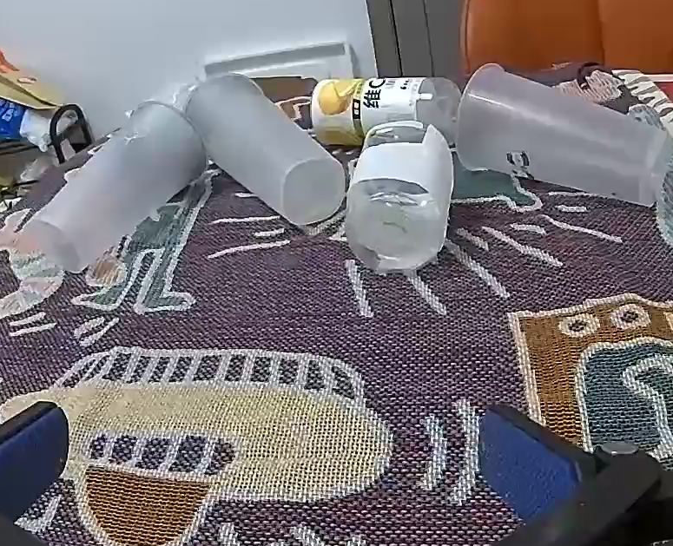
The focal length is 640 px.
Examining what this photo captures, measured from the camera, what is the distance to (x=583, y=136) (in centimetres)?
41.0

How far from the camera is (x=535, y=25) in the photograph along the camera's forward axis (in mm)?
859

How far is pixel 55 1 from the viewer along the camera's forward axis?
5.830 ft

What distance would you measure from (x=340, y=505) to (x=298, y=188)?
243 mm

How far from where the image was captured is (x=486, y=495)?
24.7 centimetres

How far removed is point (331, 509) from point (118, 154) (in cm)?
34.1

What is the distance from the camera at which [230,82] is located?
1.785 ft

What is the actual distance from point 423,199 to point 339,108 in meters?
0.208

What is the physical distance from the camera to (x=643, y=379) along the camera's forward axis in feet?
0.905

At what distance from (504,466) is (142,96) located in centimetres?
202.1

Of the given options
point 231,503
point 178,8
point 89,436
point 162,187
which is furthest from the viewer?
point 178,8

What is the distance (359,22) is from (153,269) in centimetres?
153.6

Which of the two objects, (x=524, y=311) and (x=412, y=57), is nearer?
(x=524, y=311)

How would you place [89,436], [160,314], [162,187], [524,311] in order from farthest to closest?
1. [162,187]
2. [160,314]
3. [524,311]
4. [89,436]

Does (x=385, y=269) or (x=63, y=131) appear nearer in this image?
(x=385, y=269)

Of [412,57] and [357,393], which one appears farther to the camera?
[412,57]

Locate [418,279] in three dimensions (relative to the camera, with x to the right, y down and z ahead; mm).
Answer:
(49, 4, 384)

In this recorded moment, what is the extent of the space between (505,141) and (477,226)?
0.069m

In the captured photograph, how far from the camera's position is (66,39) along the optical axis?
6.043 feet

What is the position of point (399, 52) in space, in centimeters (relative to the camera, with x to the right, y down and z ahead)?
(19.0, -63.4, 180.0)

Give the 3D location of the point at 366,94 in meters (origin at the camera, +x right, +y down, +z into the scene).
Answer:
(0.026, -0.150, 0.532)

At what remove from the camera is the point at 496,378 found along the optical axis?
11.87 inches

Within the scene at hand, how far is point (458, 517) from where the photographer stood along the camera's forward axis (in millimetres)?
240
